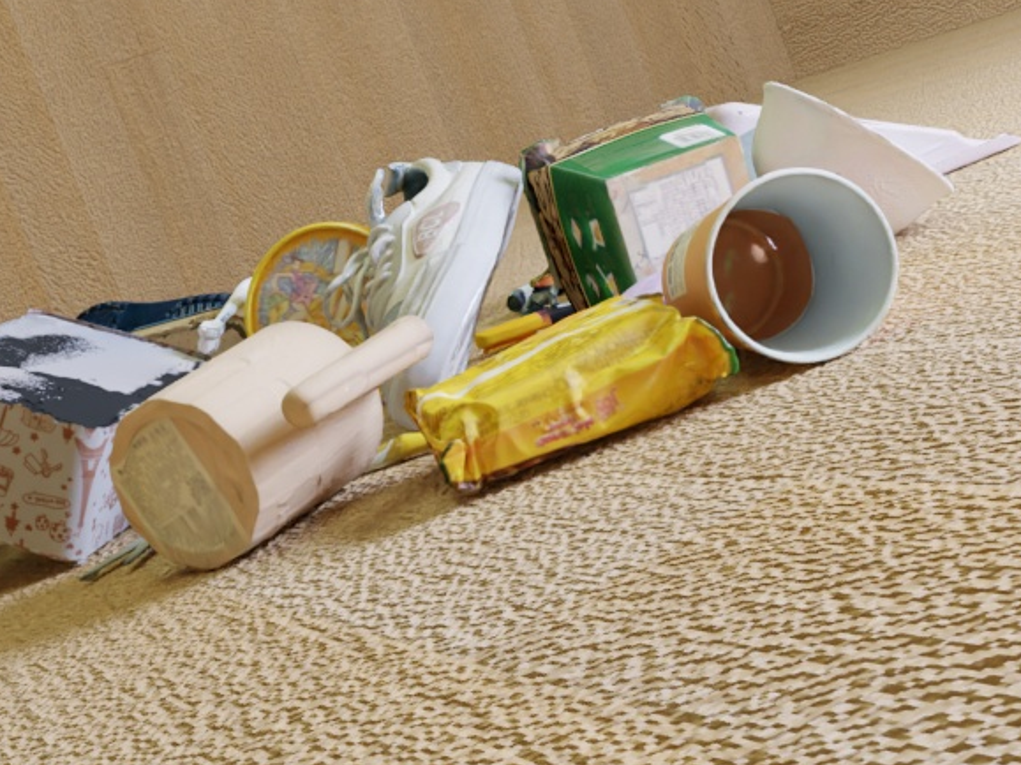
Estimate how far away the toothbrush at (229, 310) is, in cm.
103.4
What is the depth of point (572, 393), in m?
0.660
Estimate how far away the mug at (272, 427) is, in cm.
71.5
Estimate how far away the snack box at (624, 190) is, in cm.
90.2
